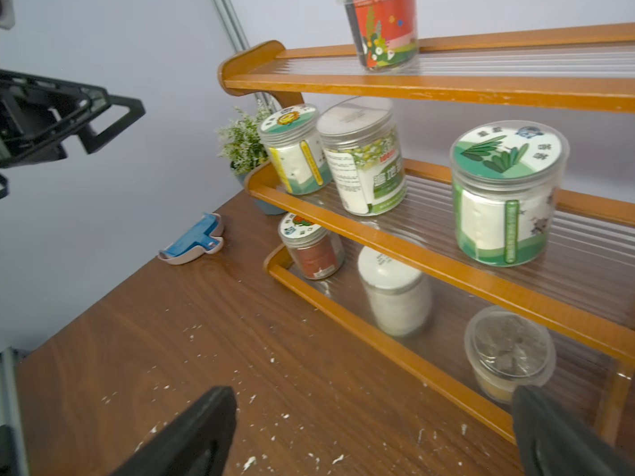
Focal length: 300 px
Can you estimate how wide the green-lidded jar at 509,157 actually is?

Roughly 77 mm

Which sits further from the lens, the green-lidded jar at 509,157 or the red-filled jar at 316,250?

The red-filled jar

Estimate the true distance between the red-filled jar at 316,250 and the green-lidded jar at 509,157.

Roughly 307 mm

